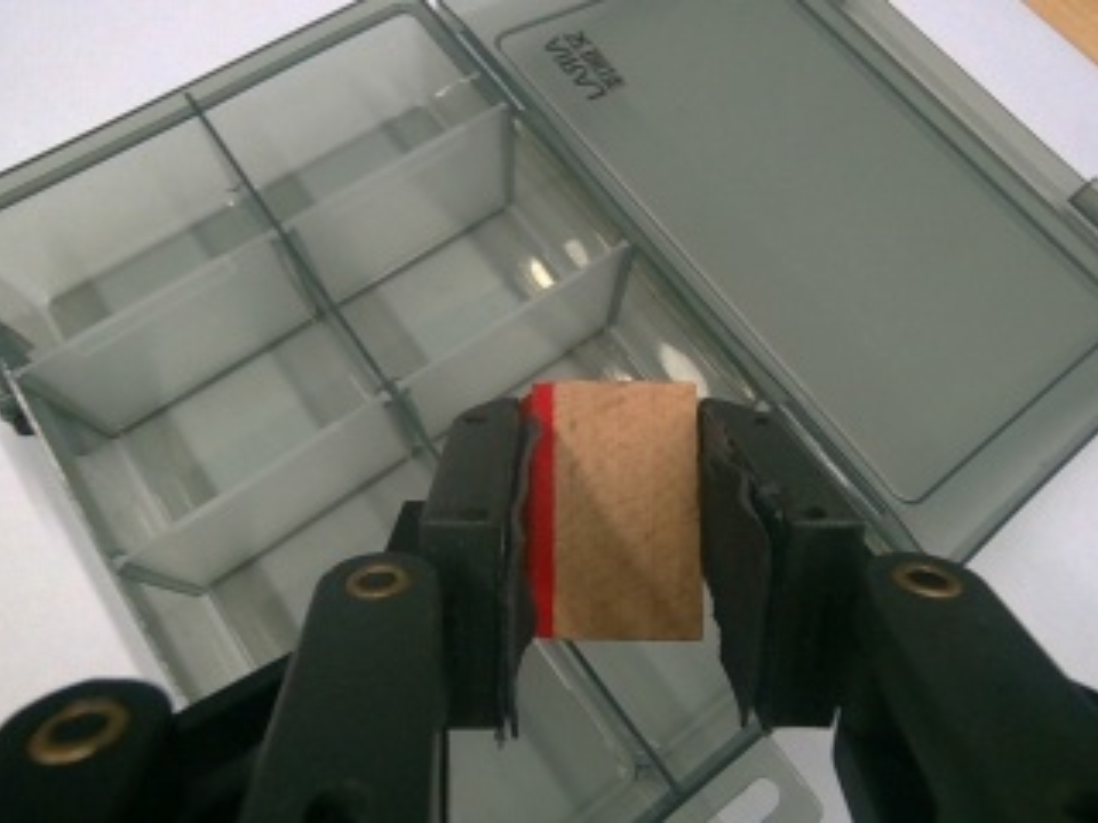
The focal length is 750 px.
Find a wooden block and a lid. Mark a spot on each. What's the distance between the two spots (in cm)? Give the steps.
Wooden block: at (612, 471), depth ≈ 8.7 cm
Lid: at (945, 293), depth ≈ 21.2 cm
Difference in the image plane ≈ 11.4 cm
Depth difference = 21.2 - 8.7 = 12.5 cm
Straight-line distance = √(difference in the image plane² + depth difference²) = √(11.4² + 12.5²) = 16.9 cm
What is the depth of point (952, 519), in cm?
18.5
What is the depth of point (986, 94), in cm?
23.4
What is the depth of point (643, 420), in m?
0.087
